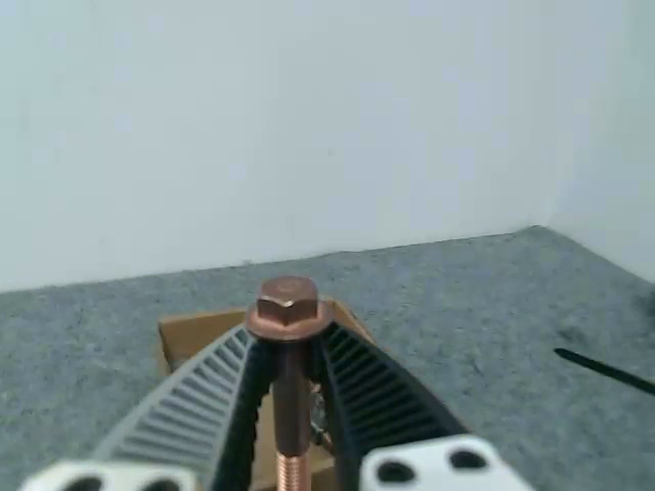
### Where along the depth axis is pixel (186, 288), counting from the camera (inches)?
It's roughly 18.2 inches from the lens.

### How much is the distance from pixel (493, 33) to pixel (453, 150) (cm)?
Approximately 14.4 centimeters.

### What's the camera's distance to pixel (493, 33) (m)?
I'd say 0.556 meters.

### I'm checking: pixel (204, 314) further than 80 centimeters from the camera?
No.

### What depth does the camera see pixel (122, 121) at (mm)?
404 millimeters from the camera.

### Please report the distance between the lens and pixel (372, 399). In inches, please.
Looks like 3.6 inches.

